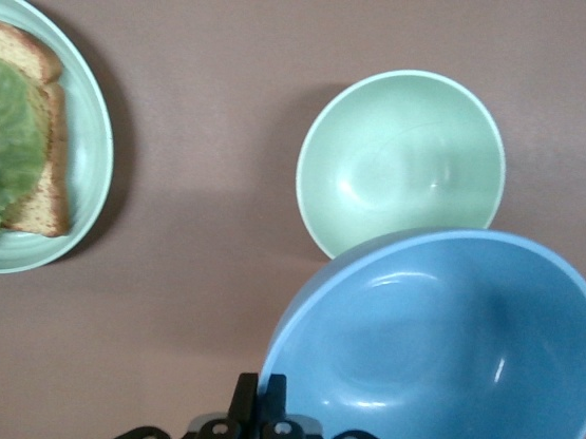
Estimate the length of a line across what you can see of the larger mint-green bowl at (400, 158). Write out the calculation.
Actual span ≈ 13.2 cm
Edges: (295, 177), (500, 137)
Apparent span = √((500 − 295)² + (177 − 137)²) = 209 px
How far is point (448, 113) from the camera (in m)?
0.27
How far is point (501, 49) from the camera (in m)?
0.29
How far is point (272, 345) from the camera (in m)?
0.14
